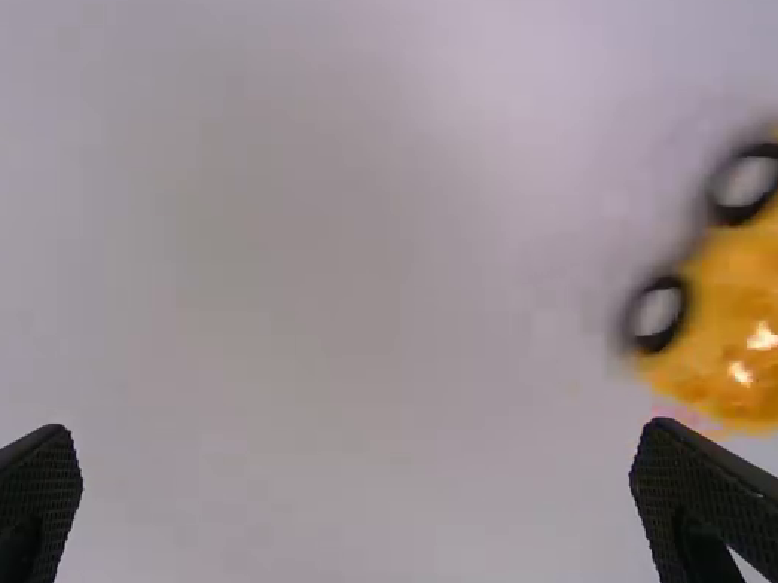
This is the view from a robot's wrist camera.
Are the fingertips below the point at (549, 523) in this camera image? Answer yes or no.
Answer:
no
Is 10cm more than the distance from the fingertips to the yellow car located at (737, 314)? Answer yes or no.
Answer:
no
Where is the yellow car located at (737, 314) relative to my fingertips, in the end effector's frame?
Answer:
11.8cm to the right, 2.6cm down and 8.1cm forward
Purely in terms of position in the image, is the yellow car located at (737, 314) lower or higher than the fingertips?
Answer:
higher
